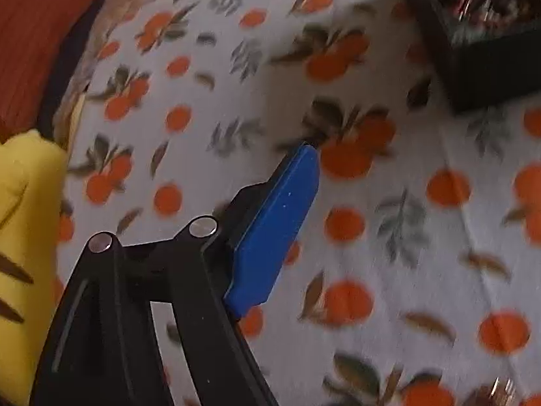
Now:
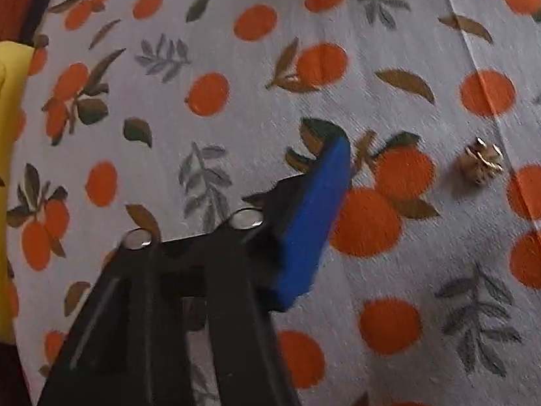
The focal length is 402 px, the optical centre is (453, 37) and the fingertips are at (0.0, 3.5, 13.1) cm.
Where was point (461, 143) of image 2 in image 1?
[478, 377]
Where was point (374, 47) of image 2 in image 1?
[396, 287]
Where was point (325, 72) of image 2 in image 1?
[352, 309]
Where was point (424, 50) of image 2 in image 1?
[445, 290]
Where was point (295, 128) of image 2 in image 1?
[329, 359]
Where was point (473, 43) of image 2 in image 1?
[492, 281]
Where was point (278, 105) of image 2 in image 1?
[312, 337]
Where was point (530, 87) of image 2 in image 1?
out of view
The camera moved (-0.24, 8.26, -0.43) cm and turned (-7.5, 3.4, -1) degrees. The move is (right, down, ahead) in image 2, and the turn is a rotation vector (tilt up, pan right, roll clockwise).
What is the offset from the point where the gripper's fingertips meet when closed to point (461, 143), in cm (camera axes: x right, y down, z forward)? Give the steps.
Same point in image 1: (478, 377)
Lens distortion: too large to triangulate
Depth by eye: about 13.9 cm
Right of the camera = (x - centre x) * depth / focal length = (461 - 453) * 13.9 / 402 = 0.3 cm
Down from the camera = (y - centre y) * depth / focal length = (143 - 37) * 13.9 / 402 = 3.7 cm
From the fingertips = (right, down, depth) - fingertips = (0.3, 3.7, 13.9) - (0.0, 3.5, 13.1) = (0.3, 0.2, 0.8) cm
If I closed now, would that point be between the fingertips? maybe
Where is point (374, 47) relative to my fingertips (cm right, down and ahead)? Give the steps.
Same point in image 1: (396, 287)
Lens distortion: too large to triangulate
Depth by eye: about 16.3 cm
Right of the camera = (x - centre x) * depth / focal length = (374 - 453) * 16.3 / 402 = -3.2 cm
Down from the camera = (y - centre y) * depth / focal length = (47 - 37) * 16.3 / 402 = 0.4 cm
From the fingertips = (right, down, depth) - fingertips = (-3.2, 0.4, 16.3) - (0.0, 3.5, 13.1) = (-3.2, -3.1, 3.2) cm
If I closed now, would that point be between the fingertips? no
